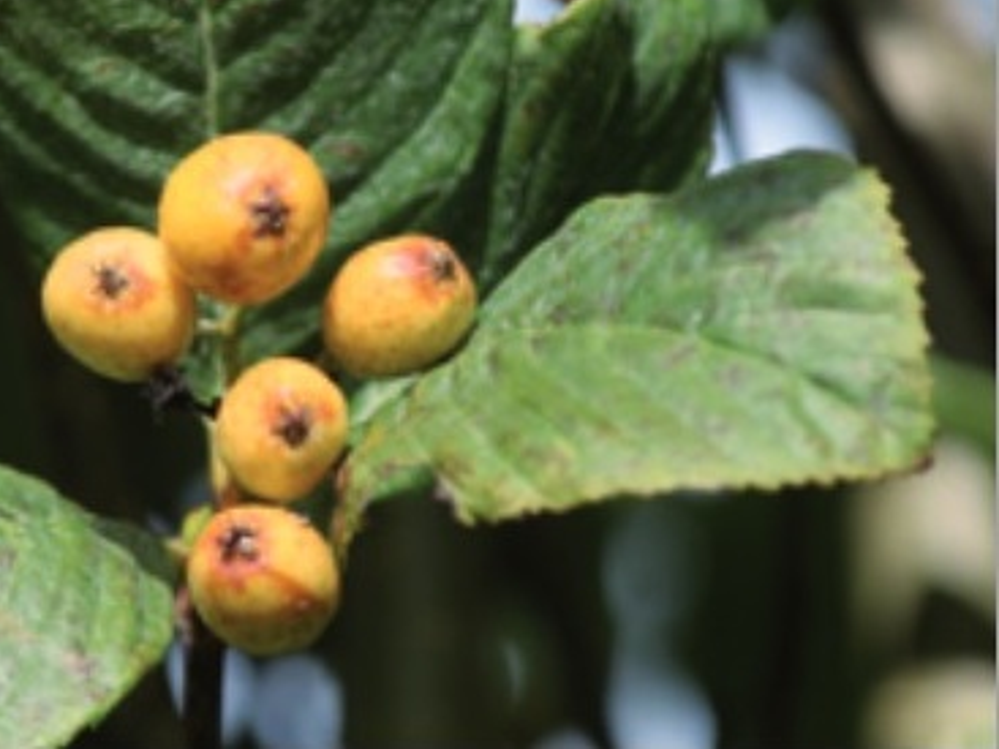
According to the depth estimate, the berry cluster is 16.8 in from the camera.
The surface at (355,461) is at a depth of 16.9 in.
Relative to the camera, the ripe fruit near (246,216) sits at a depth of 16.8 in.
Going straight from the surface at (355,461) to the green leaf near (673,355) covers 1.2 in.
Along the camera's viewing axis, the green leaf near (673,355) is 16.6 in out.
